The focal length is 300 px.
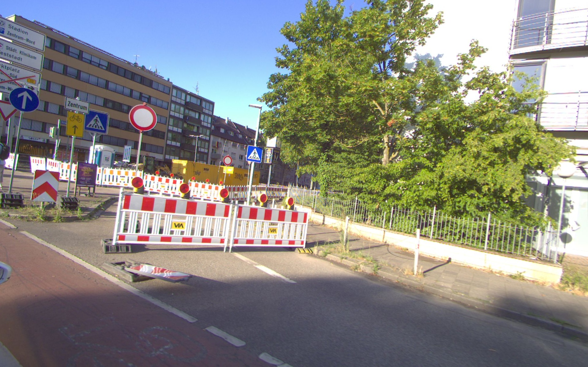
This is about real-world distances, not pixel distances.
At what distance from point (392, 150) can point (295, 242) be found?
7714mm

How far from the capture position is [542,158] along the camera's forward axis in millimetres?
7054

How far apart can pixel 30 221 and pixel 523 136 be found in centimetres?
1173

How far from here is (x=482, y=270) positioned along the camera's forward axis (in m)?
7.56

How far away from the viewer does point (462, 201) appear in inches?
345

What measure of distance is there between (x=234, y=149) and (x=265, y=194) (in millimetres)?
55355

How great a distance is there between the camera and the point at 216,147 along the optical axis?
71.6 metres

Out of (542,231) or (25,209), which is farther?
(542,231)

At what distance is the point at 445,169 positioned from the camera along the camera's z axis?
8.50 metres

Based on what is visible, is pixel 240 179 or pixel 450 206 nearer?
pixel 450 206

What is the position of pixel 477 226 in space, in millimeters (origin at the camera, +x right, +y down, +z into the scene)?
(5084, 929, 8440)

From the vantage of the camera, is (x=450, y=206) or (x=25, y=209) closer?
(x=25, y=209)

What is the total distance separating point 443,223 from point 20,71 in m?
16.1

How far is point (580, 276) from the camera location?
779 centimetres

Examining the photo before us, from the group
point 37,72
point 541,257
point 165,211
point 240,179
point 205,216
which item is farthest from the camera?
point 240,179

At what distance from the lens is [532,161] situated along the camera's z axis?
24.4 feet

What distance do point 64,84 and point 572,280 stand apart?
5672 cm

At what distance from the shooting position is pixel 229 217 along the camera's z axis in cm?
688

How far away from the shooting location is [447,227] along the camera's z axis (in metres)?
8.84

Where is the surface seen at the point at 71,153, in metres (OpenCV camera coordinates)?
(-34.22, -5.61, 46.18)

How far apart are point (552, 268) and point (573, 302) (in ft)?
3.89

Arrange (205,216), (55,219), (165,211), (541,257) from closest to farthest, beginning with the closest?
(165,211) < (205,216) < (55,219) < (541,257)

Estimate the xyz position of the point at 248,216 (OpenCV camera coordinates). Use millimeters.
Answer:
(-1049, 536, 6835)
